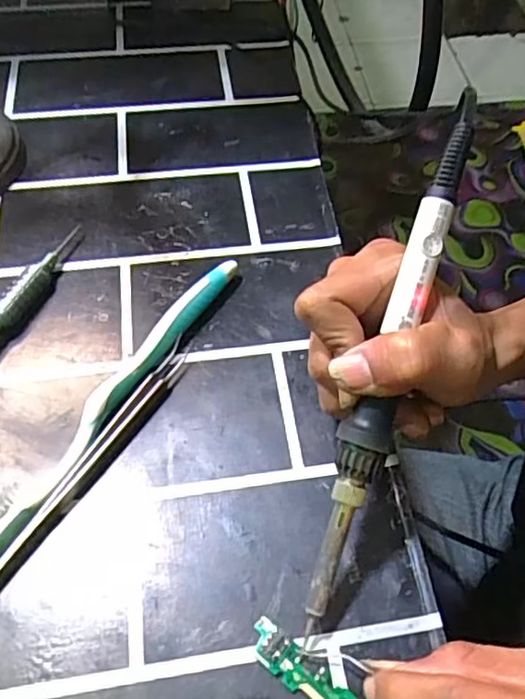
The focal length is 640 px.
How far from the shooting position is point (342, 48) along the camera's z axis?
6.325 ft

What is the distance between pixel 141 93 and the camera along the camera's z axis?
1.514 feet

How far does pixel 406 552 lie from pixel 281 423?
0.268 ft

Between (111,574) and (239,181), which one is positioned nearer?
(111,574)

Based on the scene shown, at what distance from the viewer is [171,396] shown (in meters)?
0.32

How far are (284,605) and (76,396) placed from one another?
13.8 centimetres

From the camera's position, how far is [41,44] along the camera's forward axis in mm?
468

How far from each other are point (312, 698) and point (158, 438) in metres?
0.13

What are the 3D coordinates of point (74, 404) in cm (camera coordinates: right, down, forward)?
(-9.0, 2.6, 31.1)

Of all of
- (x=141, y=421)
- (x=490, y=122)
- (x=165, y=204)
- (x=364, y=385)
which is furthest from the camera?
(x=490, y=122)

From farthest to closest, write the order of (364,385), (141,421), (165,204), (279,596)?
(165,204) → (141,421) → (279,596) → (364,385)

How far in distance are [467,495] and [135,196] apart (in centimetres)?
34.9

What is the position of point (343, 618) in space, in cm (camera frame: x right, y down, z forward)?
(3.3, 10.8, 25.7)

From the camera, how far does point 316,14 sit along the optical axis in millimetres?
964

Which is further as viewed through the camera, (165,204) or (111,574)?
(165,204)

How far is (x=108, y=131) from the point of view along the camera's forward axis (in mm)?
436

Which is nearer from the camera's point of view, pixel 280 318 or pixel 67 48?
pixel 280 318

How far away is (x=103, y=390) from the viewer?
0.30 m

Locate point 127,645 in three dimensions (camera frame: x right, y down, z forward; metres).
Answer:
(-0.052, 0.116, 0.253)

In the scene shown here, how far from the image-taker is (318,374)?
0.26 m

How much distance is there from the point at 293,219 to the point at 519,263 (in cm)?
116.6

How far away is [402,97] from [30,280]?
5.697 ft

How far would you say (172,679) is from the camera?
0.806 ft
